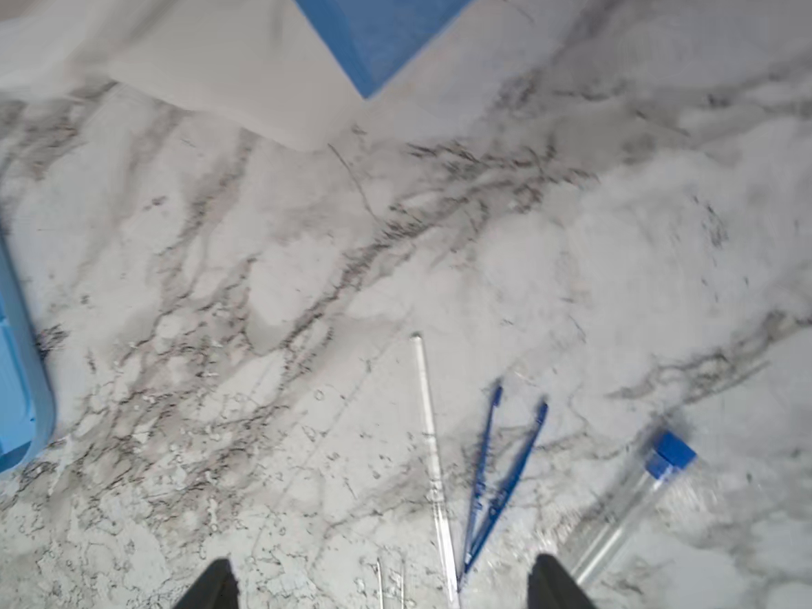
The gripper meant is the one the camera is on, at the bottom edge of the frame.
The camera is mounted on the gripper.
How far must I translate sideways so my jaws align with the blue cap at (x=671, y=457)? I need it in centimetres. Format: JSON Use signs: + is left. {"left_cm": -13.9}
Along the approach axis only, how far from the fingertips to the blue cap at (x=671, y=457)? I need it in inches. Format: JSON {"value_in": 4.0}
